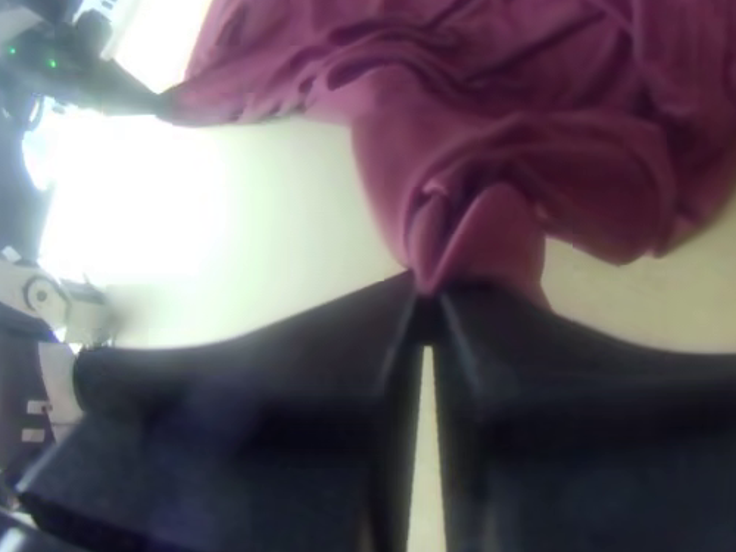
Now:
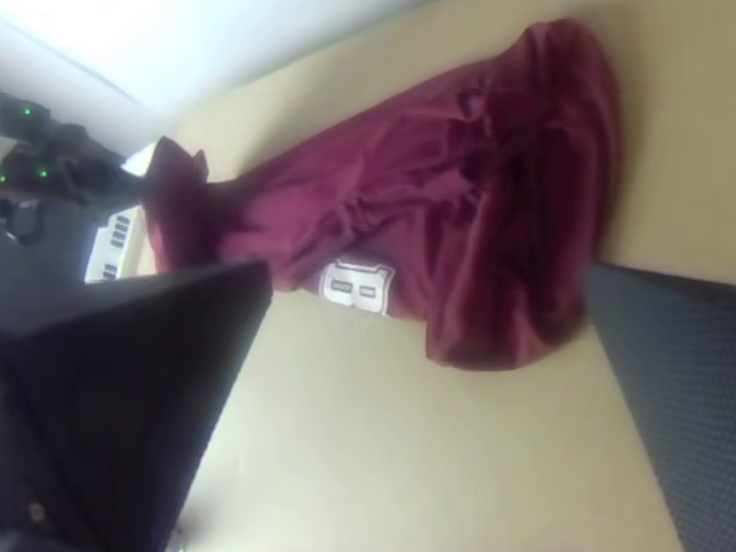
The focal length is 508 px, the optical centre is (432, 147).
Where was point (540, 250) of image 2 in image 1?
[613, 90]
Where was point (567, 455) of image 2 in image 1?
[586, 313]
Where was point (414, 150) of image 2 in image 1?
out of view
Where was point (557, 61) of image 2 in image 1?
out of view
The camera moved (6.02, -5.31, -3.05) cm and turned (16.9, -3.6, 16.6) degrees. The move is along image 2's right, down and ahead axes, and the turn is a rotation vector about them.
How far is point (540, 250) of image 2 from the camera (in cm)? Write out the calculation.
Match in image 1: (613, 90)
Lens distortion: too large to triangulate
Depth ≈ 34.0 cm
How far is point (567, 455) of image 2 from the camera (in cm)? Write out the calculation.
Match in image 1: (586, 313)
Lens distortion: too large to triangulate
Depth ≈ 27.5 cm
